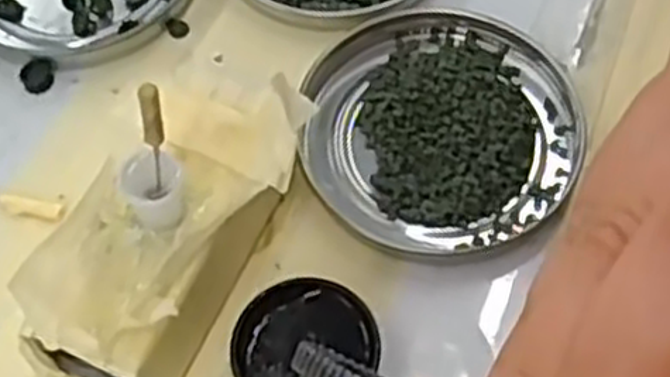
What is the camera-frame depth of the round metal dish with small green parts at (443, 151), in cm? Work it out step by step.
Edge pixels: (300, 138), (586, 138)
Real span across the line of sight ~ 8.1 cm
Span in the image = 586 - 300 = 286 px
Focal length ~ 1000 px
Depth = focal length * real span / span in the image = 1000 * 8.1 / 286 = 28.3 cm
